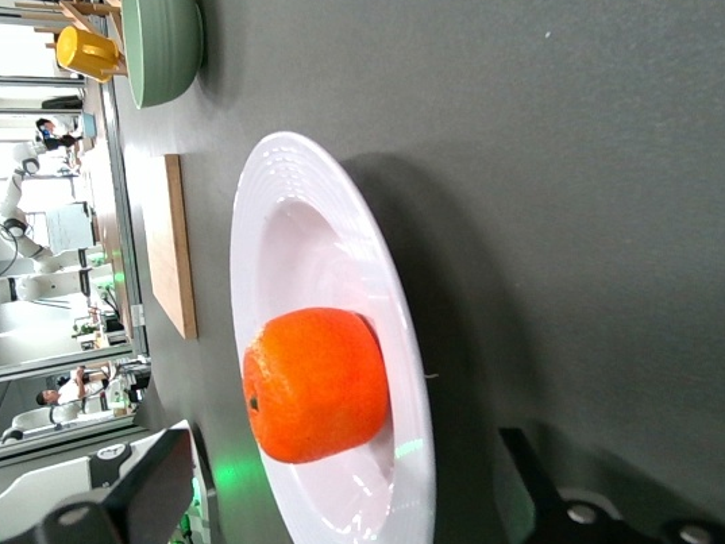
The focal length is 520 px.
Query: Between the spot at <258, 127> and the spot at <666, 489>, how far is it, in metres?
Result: About 0.315 metres, straight-line.
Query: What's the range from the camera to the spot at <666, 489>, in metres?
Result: About 0.129 metres from the camera.
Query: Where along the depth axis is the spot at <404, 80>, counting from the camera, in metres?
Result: 0.203 metres.
